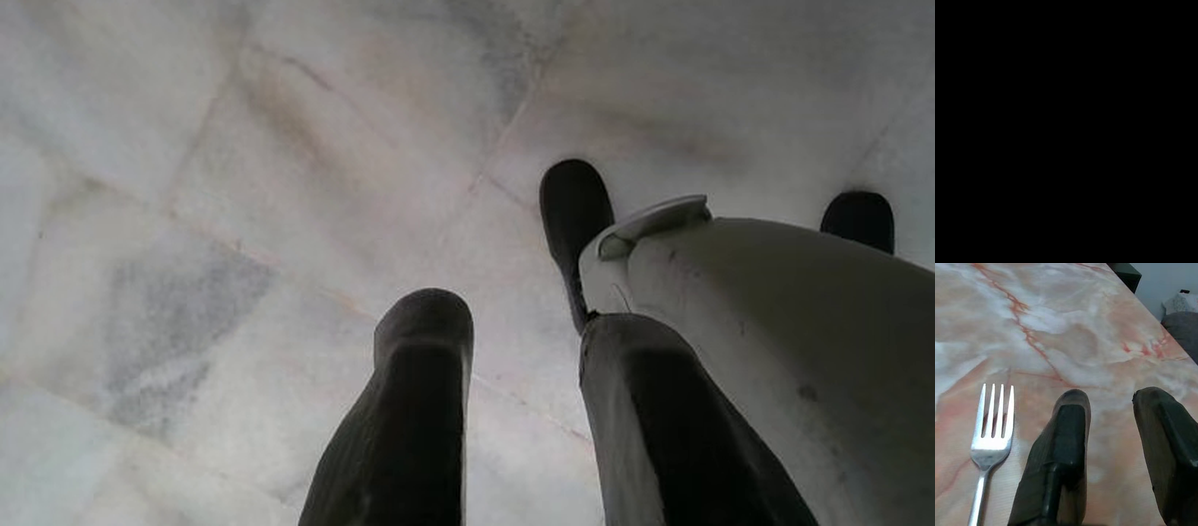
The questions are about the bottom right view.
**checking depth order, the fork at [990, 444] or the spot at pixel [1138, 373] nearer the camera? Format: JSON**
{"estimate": "fork at [990, 444]"}

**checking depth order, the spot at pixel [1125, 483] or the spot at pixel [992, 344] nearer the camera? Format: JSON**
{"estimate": "spot at pixel [1125, 483]"}

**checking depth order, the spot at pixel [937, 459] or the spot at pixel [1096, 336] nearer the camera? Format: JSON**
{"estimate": "spot at pixel [937, 459]"}

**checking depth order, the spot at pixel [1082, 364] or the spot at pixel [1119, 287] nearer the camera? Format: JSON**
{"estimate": "spot at pixel [1082, 364]"}

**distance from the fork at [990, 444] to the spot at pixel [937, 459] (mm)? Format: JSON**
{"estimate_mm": 29}

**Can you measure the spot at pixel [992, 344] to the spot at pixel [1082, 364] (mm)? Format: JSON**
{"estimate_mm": 86}

